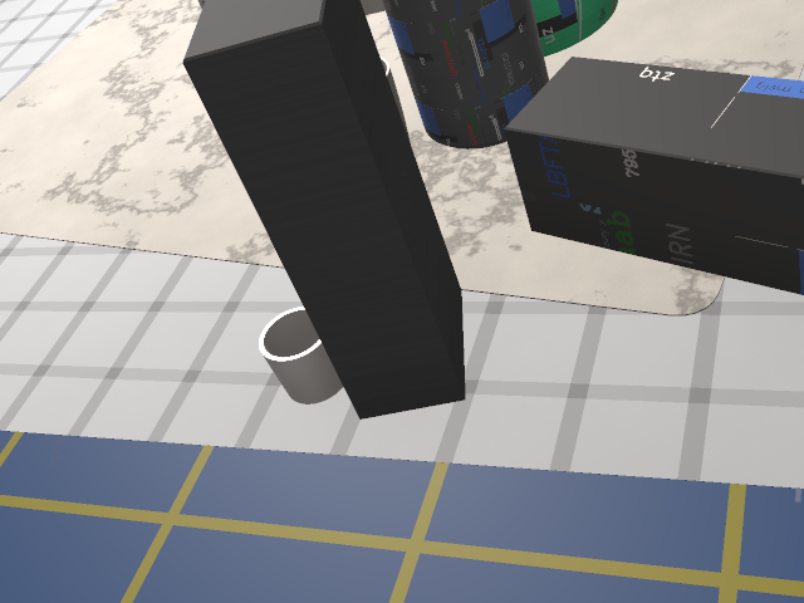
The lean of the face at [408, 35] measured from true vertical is 0 degrees.
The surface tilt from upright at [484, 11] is 0 degrees.
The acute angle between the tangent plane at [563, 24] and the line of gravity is 6 degrees.
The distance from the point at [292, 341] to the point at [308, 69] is 17 cm.
